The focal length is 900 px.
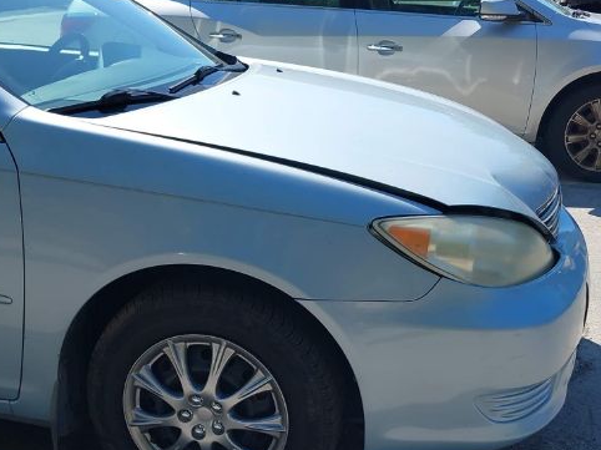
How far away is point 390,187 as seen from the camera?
101 inches

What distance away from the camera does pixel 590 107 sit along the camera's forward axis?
6579mm

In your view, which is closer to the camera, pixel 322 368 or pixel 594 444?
pixel 322 368

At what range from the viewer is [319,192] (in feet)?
8.18

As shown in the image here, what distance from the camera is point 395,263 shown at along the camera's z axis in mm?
2465

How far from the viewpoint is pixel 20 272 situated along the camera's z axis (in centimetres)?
262

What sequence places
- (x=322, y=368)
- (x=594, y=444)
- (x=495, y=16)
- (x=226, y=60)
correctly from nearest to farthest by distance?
(x=322, y=368)
(x=594, y=444)
(x=226, y=60)
(x=495, y=16)

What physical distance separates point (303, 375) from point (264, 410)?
20cm

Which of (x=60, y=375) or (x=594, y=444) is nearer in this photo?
(x=60, y=375)

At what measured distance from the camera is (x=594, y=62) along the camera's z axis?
6434 mm

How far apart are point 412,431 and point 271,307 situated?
546 millimetres

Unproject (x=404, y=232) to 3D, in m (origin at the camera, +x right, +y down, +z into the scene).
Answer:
(0.29, 0.02, 2.49)

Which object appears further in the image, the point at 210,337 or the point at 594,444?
the point at 594,444

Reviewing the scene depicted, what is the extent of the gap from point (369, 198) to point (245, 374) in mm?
629

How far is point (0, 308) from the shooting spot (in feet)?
8.74

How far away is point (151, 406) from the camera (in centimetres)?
273

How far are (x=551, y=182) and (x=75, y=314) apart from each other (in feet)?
5.62

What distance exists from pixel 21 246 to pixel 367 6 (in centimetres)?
467

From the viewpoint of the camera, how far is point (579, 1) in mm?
27098

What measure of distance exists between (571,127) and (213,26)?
2.74m

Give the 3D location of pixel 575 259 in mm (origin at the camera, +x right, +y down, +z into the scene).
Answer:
(893, 114, 2941)

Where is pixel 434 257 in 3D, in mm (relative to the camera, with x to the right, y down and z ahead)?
(371, 90, 2502)

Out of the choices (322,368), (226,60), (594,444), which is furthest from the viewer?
(226,60)
